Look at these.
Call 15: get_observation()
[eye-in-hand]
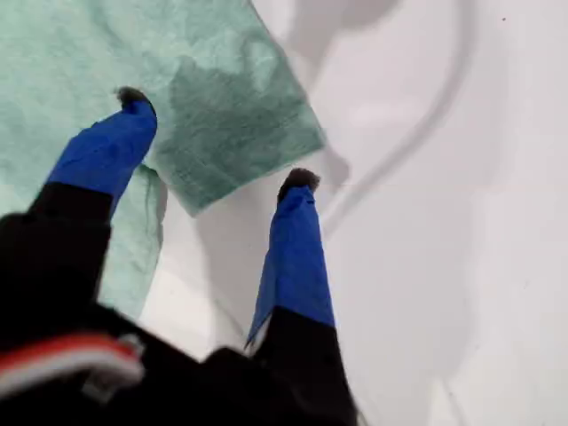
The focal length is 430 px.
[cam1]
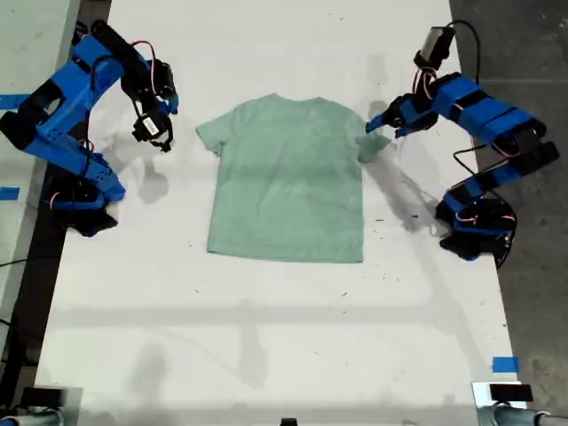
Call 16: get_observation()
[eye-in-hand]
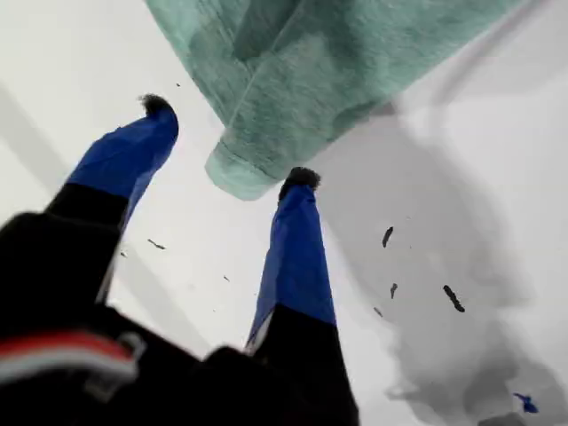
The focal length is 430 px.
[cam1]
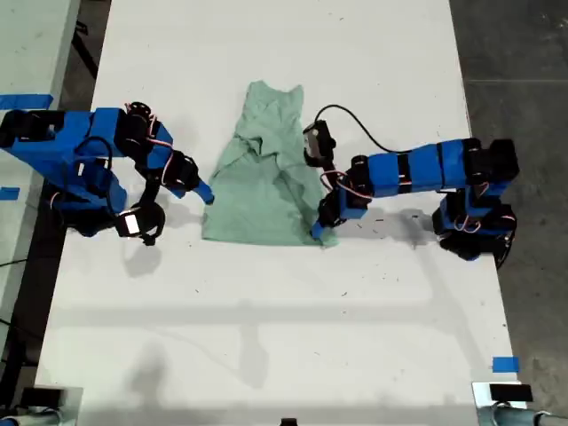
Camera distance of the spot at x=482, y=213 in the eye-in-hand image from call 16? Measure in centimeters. 16.2 cm.
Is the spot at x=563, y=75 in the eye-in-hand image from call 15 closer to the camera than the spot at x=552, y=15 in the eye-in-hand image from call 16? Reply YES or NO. NO.
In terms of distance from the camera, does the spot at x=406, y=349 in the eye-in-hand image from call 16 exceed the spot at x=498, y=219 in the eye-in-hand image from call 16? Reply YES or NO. YES.
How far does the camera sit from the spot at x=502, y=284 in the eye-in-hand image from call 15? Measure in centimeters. 23.4 cm.
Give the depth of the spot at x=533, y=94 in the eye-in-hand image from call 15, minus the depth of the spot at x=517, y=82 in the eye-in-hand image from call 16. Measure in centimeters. 6.9 cm.
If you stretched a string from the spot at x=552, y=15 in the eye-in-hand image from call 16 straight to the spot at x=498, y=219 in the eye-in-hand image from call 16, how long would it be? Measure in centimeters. 7.0 cm.
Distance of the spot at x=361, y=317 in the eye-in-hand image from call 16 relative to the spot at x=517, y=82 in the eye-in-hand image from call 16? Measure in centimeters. 13.3 cm.
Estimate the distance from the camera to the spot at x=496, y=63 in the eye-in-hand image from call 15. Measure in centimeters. 20.0 cm.
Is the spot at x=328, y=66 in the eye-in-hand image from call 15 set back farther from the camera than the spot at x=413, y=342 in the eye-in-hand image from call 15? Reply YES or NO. NO.
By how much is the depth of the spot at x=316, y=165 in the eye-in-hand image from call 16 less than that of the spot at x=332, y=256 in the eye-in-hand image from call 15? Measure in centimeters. 7.7 cm.
